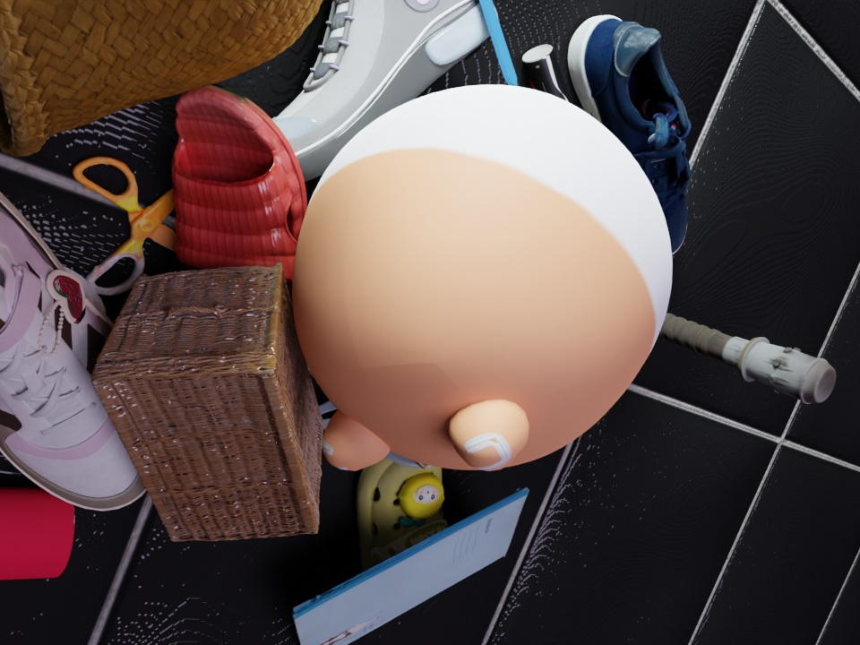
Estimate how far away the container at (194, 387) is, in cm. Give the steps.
Edge pixels: (206, 270), (206, 540)
Physical size: about 19.7 cm
Size in pixels = 540 - 270 = 270 px
Focal length: about 820 px
Depth = focal length * physical size / size in pixels = 820 * 19.7 / 270 = 59.8 cm
